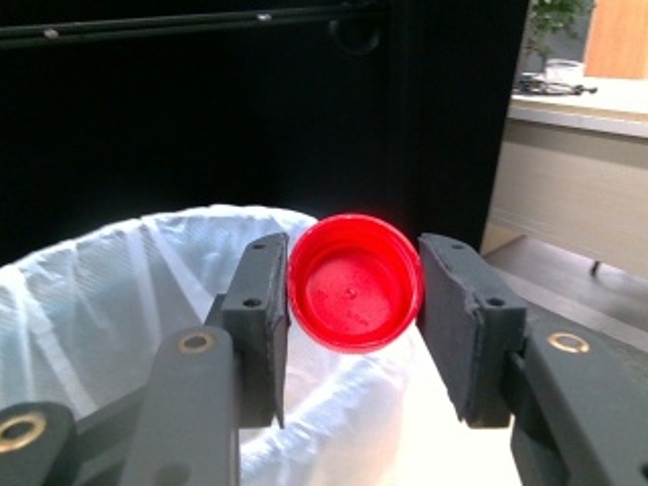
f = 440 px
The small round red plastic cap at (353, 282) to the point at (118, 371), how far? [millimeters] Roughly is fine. 287
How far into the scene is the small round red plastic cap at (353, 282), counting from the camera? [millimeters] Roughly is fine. 113
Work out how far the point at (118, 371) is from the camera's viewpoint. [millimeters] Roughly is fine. 331
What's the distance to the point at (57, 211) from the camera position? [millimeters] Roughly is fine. 1155
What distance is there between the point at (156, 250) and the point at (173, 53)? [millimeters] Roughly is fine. 1031
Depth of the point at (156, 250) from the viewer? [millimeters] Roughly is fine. 328
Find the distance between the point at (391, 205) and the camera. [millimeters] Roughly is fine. 1717
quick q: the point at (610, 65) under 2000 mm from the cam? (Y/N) N.
